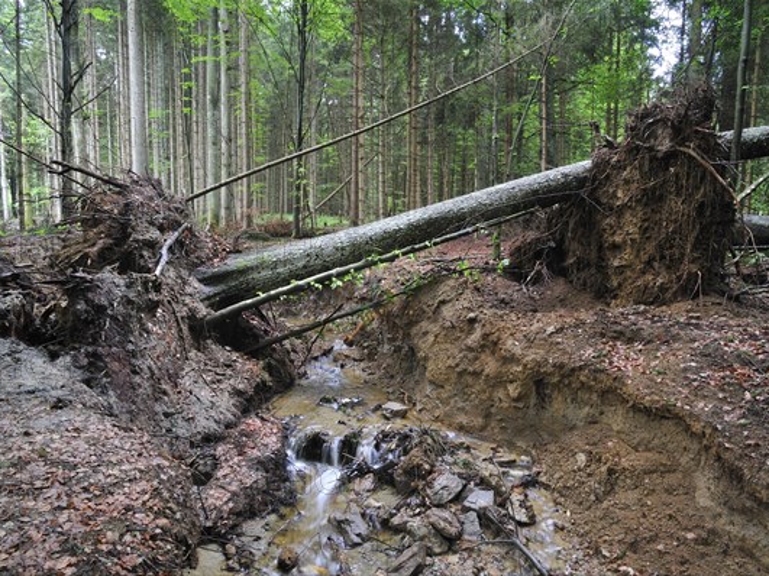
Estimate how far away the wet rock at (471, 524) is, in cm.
452.0
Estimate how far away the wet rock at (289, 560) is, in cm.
422.3
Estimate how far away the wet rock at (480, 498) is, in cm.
481.2
